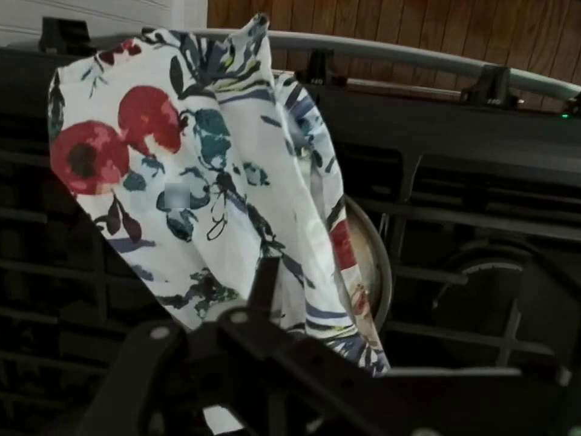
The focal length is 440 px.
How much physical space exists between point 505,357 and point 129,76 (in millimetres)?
363

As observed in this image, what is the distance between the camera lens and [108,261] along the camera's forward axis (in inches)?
15.85

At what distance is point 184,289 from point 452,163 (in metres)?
0.216

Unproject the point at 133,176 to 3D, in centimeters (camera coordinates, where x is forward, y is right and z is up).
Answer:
(30.5, -10.5, 2.8)

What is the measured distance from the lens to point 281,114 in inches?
11.74

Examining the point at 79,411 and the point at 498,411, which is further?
the point at 79,411

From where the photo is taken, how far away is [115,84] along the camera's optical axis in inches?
12.32

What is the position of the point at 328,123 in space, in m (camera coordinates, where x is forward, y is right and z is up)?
(0.329, 0.029, 0.070)

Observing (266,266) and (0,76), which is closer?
(266,266)

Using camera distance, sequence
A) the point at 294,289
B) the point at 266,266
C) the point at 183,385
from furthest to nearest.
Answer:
the point at 294,289
the point at 266,266
the point at 183,385

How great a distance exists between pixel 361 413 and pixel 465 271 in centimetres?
30.2

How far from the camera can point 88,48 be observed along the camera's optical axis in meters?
0.448

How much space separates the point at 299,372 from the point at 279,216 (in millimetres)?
218

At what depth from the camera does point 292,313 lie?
31.0cm

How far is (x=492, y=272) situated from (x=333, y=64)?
0.225 metres

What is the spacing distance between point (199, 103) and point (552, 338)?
247 mm

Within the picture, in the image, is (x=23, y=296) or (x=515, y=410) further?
(x=23, y=296)

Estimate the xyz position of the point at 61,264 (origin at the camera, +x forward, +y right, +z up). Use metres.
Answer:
(0.415, -0.206, -0.042)

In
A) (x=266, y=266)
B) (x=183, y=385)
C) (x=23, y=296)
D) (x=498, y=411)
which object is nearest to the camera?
(x=498, y=411)

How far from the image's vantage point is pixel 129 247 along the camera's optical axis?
314 millimetres

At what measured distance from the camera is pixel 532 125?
0.307 m

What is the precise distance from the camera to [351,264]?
0.337m

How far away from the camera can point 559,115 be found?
31.0cm
